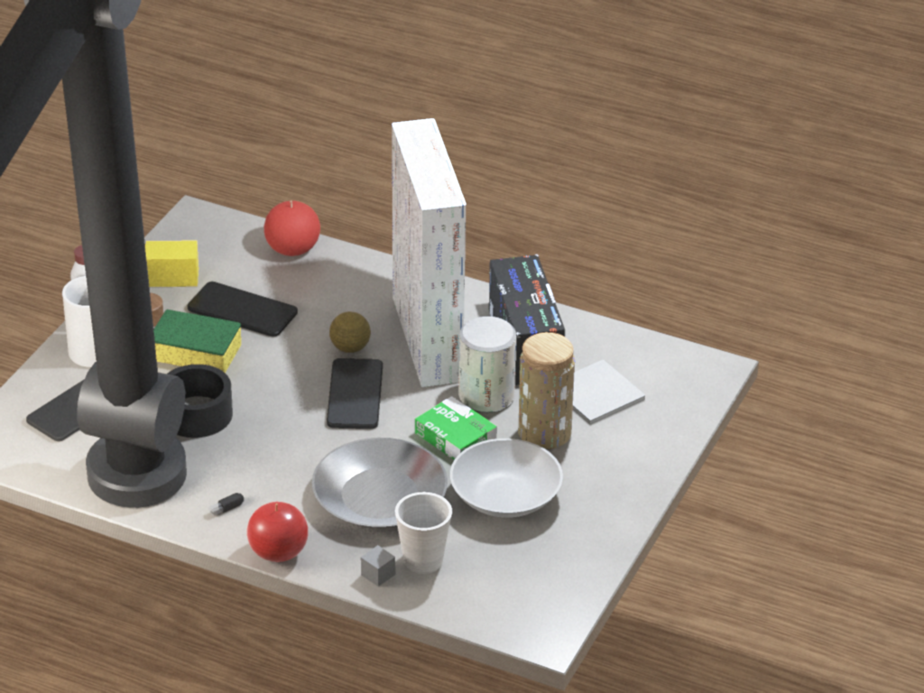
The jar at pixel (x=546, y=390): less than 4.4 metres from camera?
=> yes
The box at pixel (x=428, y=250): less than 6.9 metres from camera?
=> yes
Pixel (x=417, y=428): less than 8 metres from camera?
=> yes
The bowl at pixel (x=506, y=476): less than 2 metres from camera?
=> no
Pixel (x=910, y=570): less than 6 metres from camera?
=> yes
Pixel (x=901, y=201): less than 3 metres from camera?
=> no
